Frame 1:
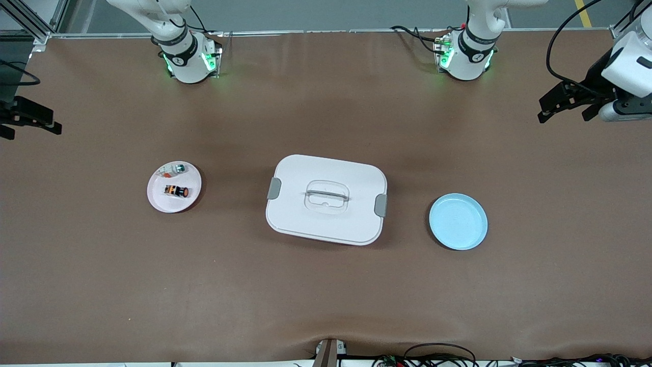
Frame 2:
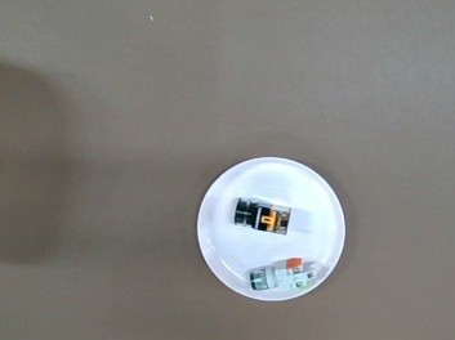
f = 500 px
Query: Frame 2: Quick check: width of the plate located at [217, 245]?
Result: 0.187 meters
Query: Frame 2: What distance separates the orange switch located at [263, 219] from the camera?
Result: 0.630 meters
